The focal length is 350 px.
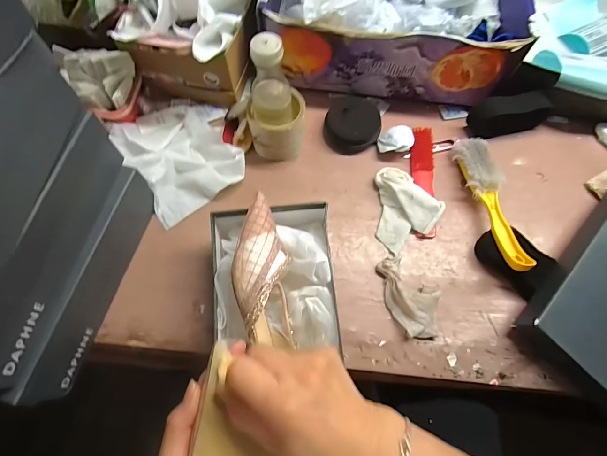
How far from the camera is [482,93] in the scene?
61.3 cm

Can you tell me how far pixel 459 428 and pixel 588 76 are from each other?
2.215ft

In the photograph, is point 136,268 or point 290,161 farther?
point 290,161

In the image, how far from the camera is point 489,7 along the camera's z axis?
0.603m

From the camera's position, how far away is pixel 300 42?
543 millimetres

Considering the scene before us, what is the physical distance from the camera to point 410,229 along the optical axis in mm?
541

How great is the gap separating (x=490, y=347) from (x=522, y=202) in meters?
0.246

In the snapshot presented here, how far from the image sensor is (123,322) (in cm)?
49.8

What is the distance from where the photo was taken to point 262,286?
404 mm

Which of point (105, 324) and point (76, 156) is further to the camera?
point (105, 324)

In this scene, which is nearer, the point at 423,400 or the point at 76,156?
the point at 76,156

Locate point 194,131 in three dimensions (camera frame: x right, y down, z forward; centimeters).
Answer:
(-17.7, -15.6, 57.5)

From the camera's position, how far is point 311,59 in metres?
0.574

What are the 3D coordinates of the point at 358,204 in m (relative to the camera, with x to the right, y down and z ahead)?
(0.088, -0.038, 0.564)

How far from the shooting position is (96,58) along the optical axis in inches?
21.52

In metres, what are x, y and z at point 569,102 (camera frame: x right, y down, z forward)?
(0.447, -0.211, 0.593)

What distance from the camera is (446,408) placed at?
29.53 inches

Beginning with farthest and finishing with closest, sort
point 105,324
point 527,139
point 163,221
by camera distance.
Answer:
1. point 527,139
2. point 163,221
3. point 105,324

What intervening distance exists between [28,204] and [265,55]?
1.013ft

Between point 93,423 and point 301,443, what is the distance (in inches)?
43.82

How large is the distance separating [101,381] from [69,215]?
889 millimetres

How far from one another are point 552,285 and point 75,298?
605 millimetres

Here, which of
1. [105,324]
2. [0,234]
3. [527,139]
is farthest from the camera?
[527,139]
